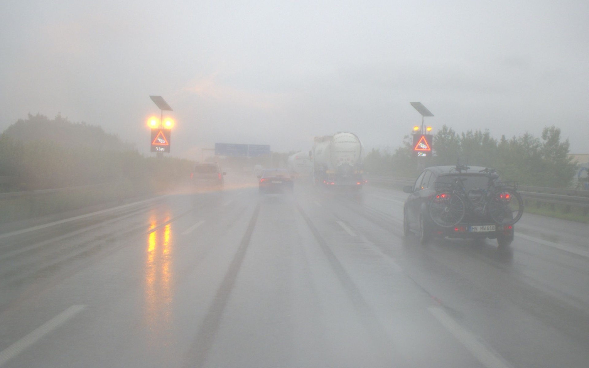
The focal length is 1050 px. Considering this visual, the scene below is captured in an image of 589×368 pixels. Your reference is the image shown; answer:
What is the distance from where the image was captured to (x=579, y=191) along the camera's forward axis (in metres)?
30.6

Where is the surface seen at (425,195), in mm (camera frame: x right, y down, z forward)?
(2414, 280, 19036)

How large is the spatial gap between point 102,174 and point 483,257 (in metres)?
23.8

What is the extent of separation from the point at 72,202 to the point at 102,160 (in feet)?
23.4

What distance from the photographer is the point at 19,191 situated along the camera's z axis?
28.1m

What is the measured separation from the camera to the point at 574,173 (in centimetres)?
3060

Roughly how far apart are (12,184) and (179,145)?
48.7 metres

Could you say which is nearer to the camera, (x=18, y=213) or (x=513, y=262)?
(x=513, y=262)

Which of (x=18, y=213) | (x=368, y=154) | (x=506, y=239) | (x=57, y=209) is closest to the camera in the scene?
(x=506, y=239)

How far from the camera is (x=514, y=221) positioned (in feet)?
61.5

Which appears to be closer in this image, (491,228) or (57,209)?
(491,228)

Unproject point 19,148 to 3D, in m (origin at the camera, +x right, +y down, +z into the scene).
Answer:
(-7.74, -0.89, 29.80)

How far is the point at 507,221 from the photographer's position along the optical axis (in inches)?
739

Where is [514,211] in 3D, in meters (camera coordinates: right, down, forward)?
(3.96, 0.55, 18.76)

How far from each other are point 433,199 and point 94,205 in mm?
19737

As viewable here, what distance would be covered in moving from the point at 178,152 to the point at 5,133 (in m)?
43.4

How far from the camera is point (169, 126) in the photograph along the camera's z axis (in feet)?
252

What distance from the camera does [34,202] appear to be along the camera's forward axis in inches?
1106

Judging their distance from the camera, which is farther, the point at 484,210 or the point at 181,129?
the point at 181,129

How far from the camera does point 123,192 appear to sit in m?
42.2

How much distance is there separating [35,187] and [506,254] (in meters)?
15.1

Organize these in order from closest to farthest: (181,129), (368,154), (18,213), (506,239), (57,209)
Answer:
1. (506,239)
2. (18,213)
3. (57,209)
4. (368,154)
5. (181,129)

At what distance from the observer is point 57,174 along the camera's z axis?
105ft
